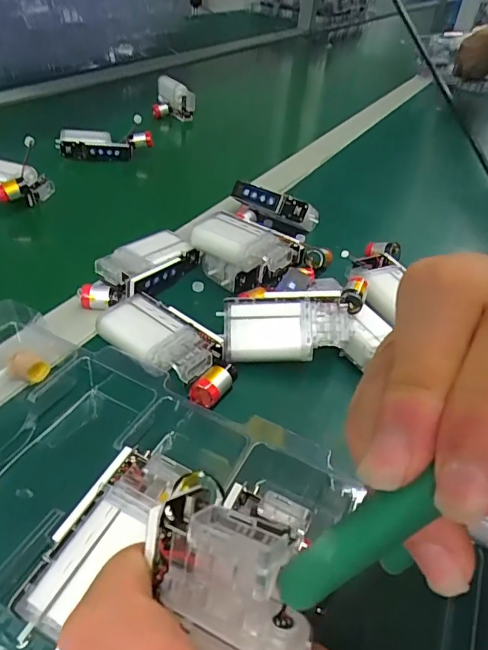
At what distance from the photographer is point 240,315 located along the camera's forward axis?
11.94 inches

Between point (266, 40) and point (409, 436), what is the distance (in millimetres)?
1950

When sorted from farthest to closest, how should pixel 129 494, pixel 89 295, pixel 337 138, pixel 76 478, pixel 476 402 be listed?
pixel 337 138
pixel 89 295
pixel 76 478
pixel 129 494
pixel 476 402

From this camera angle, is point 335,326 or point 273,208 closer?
point 335,326

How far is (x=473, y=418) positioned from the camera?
9.4cm

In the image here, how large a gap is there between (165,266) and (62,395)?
0.412 feet

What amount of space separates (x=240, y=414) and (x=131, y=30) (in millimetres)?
1116

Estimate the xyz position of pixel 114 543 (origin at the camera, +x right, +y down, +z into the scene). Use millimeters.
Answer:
(-53, 90, 193)

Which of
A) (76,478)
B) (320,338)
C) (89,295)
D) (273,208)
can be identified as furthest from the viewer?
(273,208)

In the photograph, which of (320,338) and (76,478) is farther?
(320,338)

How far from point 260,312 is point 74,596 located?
0.183 metres

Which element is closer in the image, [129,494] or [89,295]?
[129,494]

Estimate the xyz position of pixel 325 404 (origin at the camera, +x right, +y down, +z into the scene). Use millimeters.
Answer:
(51, 50, 292)

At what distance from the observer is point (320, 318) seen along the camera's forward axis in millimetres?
299

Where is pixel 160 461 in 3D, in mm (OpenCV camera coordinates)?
(-39, 64, 220)

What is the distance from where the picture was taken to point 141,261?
351 millimetres

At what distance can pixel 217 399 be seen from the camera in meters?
0.275

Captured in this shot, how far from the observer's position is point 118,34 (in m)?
1.107

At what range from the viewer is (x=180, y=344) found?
29.1cm

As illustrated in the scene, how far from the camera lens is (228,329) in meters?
0.302

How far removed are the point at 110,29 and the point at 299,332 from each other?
3.702 feet

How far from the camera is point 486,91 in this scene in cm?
86.4
